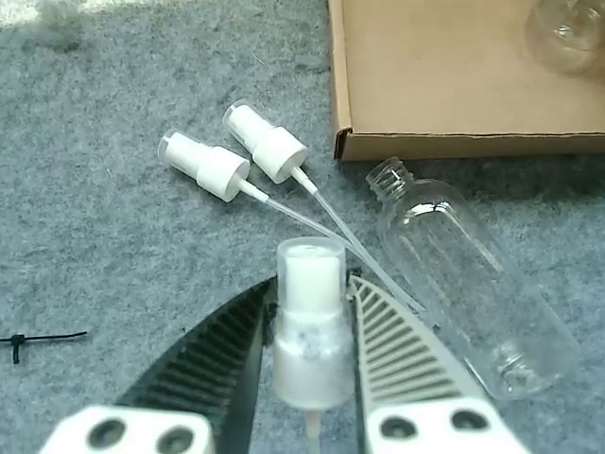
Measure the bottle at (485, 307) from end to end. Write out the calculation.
Physical size ≈ 13.1 cm
Edges: (372, 170), (549, 384)
Size in pixels = sqrt((549 - 372)^2 + (384 - 170)^2) = 278 px
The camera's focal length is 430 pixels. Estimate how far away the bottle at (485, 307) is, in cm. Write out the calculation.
Distance from the camera = focal length * physical size / size in pixels = 430 * 13.1 / 278 = 20.3 cm
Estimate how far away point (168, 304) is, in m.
0.214
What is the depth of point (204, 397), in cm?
8.6
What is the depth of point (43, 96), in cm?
23.0
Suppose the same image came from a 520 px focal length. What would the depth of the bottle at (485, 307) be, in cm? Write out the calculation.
Distance from the camera = focal length * physical size / size in pixels = 520 * 13.1 / 278 = 24.5 cm
